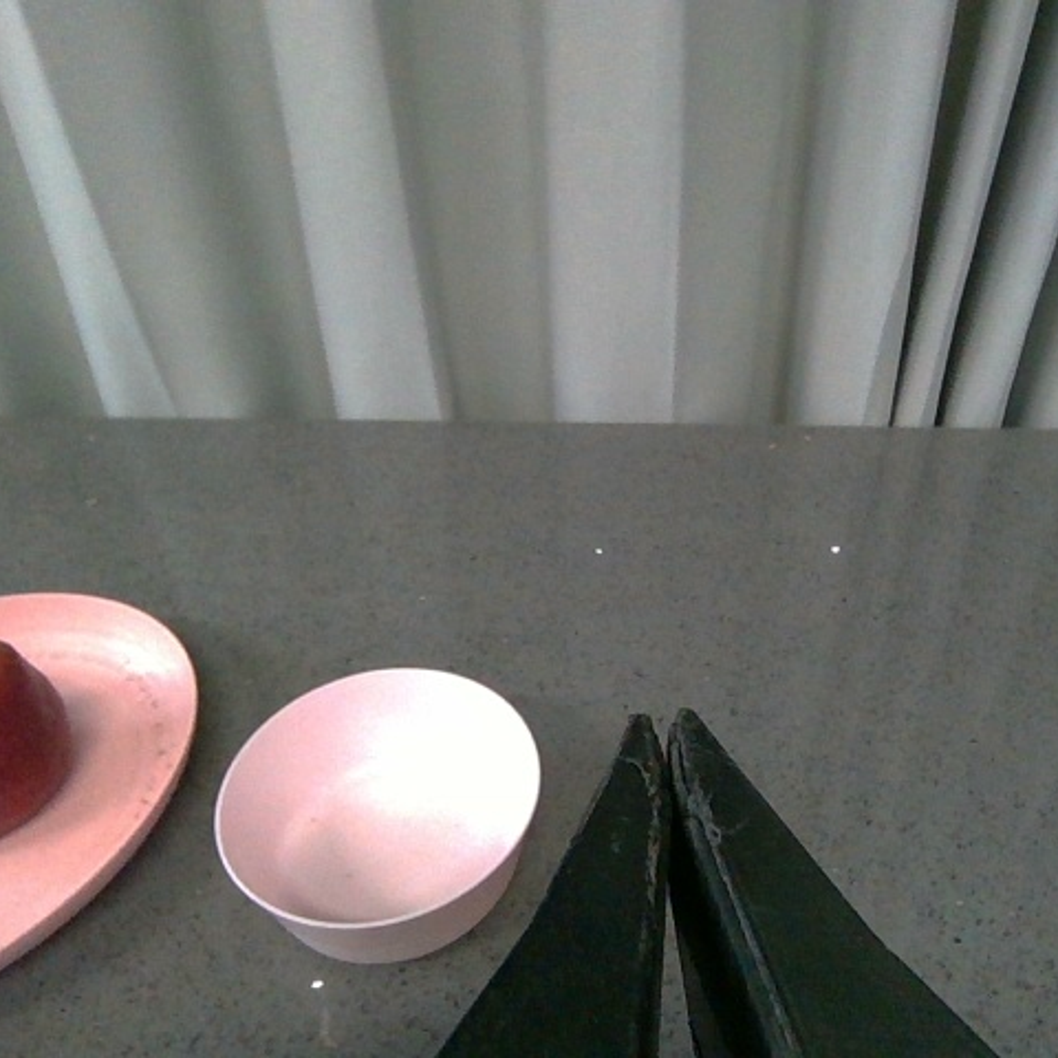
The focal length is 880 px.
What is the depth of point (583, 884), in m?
0.071
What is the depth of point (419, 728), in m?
0.397
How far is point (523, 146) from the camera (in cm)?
59.5
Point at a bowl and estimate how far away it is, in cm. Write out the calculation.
Pixel: (375, 810)
Opposite edges: (324, 953), (422, 670)
Size in the image = √((422 − 324)² + (953 − 670)²) = 299 px
True size ≈ 12.3 cm
Depth = focal length × true size ÷ size in the image = 880 × 12.3 ÷ 299 = 36.2 cm
